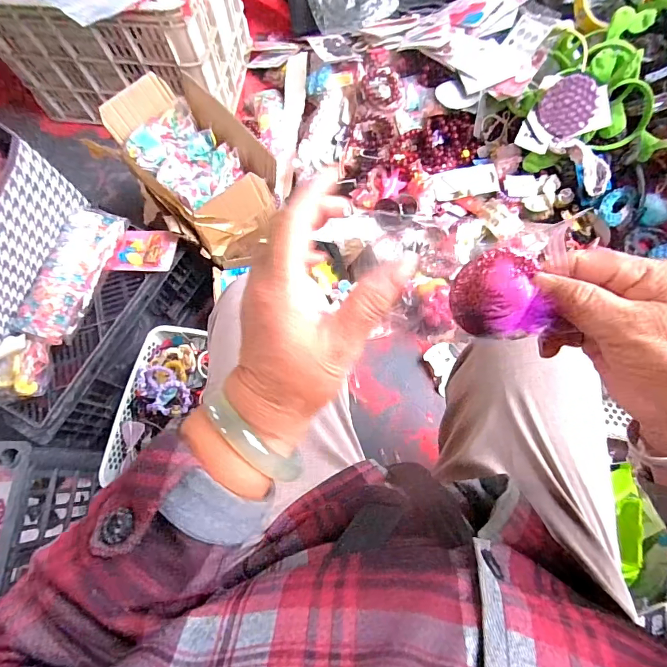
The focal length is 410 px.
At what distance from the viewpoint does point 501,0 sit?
3.057 ft

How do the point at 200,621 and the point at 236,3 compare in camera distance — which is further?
the point at 236,3

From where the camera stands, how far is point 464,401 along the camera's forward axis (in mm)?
445

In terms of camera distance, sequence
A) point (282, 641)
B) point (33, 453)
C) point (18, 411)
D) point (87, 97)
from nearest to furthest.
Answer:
1. point (282, 641)
2. point (33, 453)
3. point (18, 411)
4. point (87, 97)

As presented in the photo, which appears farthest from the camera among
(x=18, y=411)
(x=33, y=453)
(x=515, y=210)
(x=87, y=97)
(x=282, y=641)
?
(x=87, y=97)

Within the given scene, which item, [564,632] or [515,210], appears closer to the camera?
[564,632]

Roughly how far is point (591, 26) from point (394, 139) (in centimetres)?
45.4

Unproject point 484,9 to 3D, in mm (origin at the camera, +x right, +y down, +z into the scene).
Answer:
(344, -741, 931)

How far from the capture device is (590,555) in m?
0.340

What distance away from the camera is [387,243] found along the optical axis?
896 millimetres

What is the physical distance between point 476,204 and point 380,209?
0.671ft

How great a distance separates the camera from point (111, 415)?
744 mm

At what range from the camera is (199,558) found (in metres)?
0.217

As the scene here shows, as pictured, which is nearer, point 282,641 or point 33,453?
point 282,641

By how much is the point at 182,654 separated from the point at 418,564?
0.126 metres

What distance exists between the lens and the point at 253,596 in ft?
0.686

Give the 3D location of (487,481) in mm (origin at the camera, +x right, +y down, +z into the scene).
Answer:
(146, 140, 385)

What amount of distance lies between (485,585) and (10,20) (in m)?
1.203

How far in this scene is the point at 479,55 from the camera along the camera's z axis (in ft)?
2.957

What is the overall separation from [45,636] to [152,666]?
0.079 metres

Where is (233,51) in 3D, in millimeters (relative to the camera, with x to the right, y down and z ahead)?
(-254, -714, 1031)

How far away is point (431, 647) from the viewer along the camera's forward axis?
0.179 meters

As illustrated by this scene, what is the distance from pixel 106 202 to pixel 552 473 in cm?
111.9
